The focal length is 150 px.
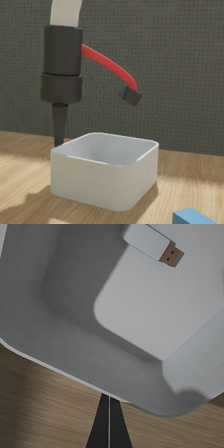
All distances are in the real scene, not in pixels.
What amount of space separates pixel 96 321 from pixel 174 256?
3.52 inches

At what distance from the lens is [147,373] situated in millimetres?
166

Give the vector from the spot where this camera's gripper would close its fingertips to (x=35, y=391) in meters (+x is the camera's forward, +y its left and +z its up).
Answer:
(0.074, 0.112, -0.041)

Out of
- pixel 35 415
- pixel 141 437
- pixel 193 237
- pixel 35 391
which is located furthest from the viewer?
pixel 141 437

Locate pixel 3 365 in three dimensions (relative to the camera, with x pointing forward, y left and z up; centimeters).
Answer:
(20.0, 14.4, -3.9)

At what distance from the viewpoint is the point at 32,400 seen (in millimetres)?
237

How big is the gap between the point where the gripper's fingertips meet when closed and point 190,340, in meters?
0.093

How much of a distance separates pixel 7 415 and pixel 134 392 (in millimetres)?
256

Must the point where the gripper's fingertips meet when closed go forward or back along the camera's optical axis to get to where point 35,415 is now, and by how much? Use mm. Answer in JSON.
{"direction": "forward", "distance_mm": 107}

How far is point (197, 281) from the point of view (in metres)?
0.132

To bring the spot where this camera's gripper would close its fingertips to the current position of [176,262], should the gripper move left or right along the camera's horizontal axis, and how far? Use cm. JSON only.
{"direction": "right", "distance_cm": 5.6}

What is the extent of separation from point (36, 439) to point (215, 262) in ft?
1.302

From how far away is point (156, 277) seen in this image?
0.433 ft

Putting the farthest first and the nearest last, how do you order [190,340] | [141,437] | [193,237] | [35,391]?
[141,437] > [35,391] > [190,340] > [193,237]

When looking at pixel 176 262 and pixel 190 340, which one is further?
pixel 190 340

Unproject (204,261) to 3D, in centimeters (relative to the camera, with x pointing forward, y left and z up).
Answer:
(12.4, -7.6, 6.1)

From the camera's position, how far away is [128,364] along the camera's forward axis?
0.159 metres

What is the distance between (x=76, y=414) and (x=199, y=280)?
253 mm

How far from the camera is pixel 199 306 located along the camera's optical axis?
0.471 feet

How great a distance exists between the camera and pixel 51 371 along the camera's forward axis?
201 millimetres

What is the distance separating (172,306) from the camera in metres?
0.145

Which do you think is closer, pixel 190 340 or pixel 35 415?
pixel 190 340

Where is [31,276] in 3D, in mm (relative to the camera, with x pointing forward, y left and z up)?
(111, 59, 44)

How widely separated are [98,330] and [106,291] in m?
0.043

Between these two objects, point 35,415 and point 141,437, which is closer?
point 35,415

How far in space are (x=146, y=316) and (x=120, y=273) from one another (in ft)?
0.160

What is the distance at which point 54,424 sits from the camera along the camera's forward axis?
0.270 metres
